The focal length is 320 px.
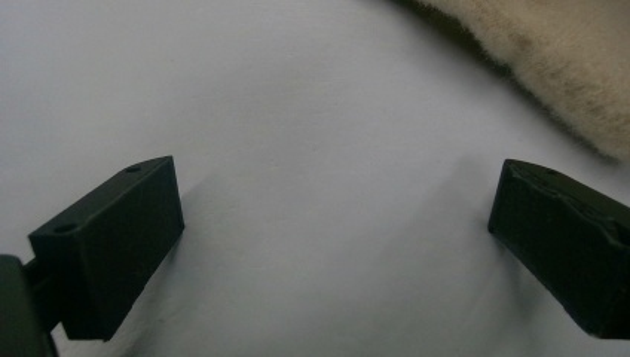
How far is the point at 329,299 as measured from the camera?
0.09 meters

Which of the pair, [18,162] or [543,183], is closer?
[543,183]

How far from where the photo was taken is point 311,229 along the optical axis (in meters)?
0.10

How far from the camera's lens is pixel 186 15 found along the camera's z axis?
13.3 cm

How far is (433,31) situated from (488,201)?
0.07 metres

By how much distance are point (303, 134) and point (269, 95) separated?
2.1 centimetres

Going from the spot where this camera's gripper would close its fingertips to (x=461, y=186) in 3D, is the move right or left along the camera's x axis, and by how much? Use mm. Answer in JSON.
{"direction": "right", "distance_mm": 38}

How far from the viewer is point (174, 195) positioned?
0.274 ft

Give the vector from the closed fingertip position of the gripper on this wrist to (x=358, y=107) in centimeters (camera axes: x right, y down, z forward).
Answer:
(0.6, -2.7, 0.5)

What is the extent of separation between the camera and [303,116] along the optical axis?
0.375ft

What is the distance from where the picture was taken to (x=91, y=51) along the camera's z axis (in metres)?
0.12

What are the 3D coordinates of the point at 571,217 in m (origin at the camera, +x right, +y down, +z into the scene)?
(0.050, 0.008, 0.063)

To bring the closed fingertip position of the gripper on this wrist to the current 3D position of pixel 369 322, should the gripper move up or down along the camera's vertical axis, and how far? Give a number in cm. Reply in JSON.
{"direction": "down", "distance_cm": 3.7}

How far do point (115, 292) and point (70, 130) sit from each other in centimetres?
7.6

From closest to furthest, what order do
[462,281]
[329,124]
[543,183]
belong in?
1. [543,183]
2. [462,281]
3. [329,124]

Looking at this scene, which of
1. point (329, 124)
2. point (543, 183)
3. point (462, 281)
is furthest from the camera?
point (329, 124)

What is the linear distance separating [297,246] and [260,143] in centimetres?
3.7

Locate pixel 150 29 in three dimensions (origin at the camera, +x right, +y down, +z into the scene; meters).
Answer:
(-0.066, -0.061, 0.129)

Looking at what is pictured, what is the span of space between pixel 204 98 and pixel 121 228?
0.07m

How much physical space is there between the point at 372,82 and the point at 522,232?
0.237ft

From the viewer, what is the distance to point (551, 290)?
0.226 feet

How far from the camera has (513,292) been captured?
0.09 metres

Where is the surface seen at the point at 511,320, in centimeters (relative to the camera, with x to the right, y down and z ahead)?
(5.4, 3.9, 8.9)

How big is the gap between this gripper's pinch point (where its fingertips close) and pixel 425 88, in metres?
0.05

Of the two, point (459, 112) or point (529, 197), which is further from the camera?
point (459, 112)

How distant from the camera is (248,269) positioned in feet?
0.30
